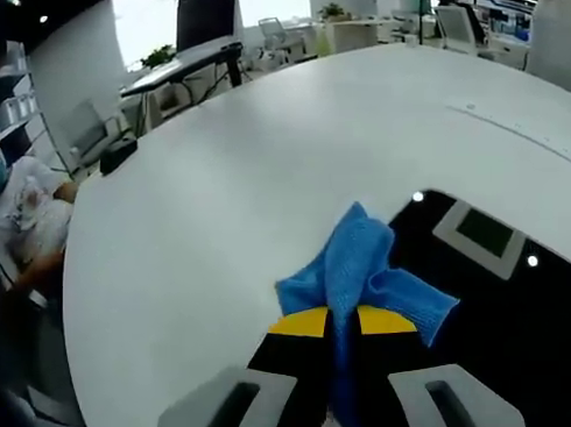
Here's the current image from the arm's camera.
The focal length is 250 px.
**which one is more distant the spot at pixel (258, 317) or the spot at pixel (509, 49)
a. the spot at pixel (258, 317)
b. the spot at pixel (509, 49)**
b

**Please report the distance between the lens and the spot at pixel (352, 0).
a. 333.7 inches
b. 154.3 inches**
b

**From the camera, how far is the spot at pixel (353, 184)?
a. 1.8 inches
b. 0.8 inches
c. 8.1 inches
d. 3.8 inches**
c

